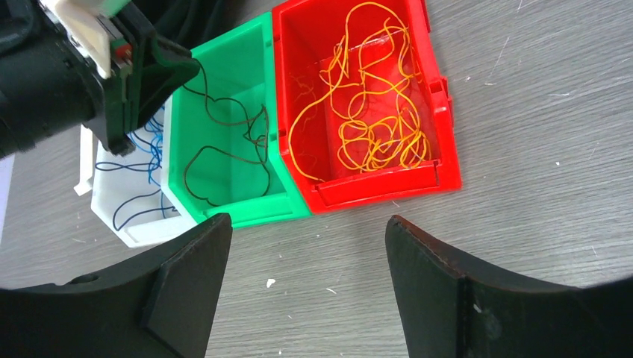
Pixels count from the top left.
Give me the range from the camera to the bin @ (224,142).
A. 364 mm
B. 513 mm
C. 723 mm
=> A
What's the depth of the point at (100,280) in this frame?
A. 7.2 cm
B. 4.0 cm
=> A
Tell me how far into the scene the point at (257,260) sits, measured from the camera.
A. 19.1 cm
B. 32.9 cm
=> B
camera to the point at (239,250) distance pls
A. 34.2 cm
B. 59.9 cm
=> A
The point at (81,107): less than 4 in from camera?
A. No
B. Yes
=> A
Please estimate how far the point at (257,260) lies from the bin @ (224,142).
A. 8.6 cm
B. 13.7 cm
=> B
